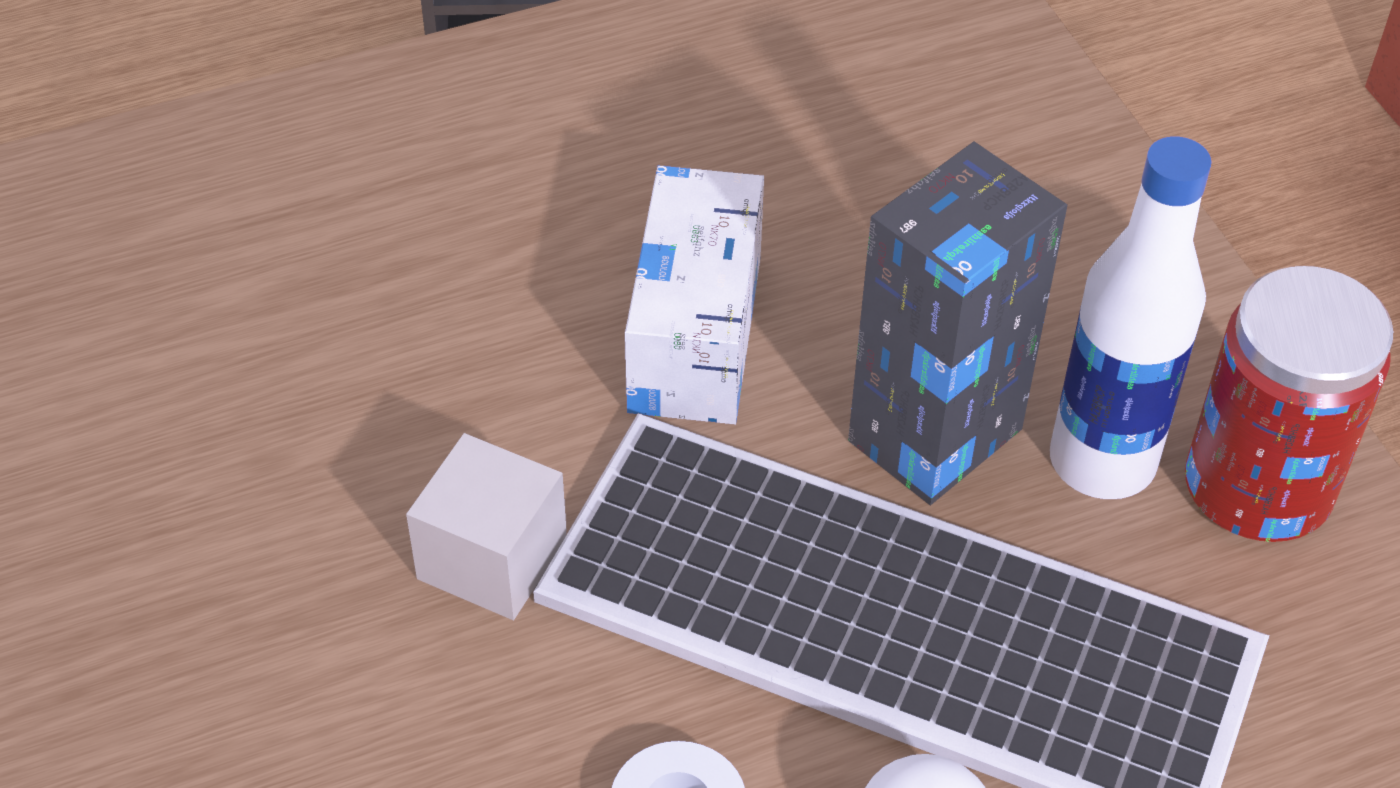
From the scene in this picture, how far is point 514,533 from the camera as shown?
3.573ft

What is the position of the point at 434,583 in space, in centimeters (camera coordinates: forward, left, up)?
(113.6, 14.0, -10.0)

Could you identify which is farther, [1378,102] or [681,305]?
[1378,102]

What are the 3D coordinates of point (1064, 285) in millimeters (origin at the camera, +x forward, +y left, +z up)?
(1277, -216, 64)

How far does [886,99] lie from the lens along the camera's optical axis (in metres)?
1.377

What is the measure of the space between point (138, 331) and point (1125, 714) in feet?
1.962

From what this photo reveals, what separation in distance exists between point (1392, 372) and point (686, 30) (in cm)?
123.2

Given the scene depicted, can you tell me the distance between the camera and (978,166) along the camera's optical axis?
1082 millimetres

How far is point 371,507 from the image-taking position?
1.171m

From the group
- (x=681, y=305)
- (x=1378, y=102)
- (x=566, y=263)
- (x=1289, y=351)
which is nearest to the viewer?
(x=1289, y=351)

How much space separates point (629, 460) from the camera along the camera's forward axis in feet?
3.842

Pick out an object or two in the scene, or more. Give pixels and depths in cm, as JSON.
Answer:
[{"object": "box", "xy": [952, 319], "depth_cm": 105.8}, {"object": "block", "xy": [488, 525], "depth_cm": 109.2}]

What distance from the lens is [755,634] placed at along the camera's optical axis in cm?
110.2

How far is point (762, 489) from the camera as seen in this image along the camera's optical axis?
1.163 meters

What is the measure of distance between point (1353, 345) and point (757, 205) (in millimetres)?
339

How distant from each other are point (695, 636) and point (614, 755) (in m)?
0.075

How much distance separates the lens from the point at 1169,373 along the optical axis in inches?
43.33

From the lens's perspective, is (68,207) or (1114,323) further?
(68,207)
